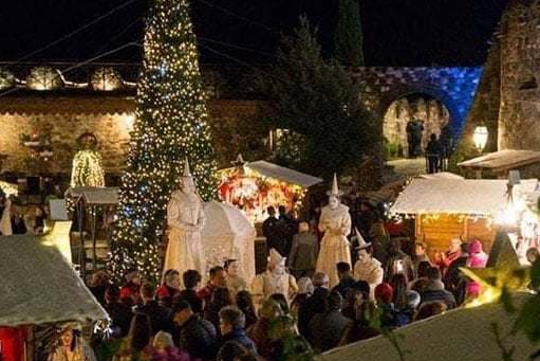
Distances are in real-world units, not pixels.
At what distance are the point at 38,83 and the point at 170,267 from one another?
653 inches

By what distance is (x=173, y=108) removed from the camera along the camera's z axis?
16210mm

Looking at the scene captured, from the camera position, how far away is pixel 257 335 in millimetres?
8349

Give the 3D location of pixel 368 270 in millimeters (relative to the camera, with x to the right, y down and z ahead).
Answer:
(1044, 955, 10644)

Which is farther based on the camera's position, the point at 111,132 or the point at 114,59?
the point at 114,59

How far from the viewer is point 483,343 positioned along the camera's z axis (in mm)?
4203

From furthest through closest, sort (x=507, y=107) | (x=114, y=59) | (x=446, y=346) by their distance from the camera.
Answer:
(x=114, y=59), (x=507, y=107), (x=446, y=346)

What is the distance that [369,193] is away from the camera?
928 inches

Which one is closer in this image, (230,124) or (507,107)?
(507,107)

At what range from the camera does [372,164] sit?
2551 cm

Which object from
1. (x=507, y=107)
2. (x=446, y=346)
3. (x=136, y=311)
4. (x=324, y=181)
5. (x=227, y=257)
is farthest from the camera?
(x=324, y=181)

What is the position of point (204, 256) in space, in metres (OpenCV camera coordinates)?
(-0.81, 0.95, 12.60)

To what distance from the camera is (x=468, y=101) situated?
2819cm

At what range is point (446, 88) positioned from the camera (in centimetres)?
2819

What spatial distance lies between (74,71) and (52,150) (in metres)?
2.84

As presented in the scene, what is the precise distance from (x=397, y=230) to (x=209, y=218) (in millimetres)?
4631

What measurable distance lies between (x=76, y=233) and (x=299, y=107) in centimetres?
649

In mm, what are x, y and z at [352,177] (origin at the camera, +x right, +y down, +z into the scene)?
(2028, -78, 24670)

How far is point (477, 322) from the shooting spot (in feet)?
14.3

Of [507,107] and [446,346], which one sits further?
[507,107]

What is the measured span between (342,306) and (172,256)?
3.77 m

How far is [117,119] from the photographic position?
27841 mm

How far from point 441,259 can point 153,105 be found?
559cm
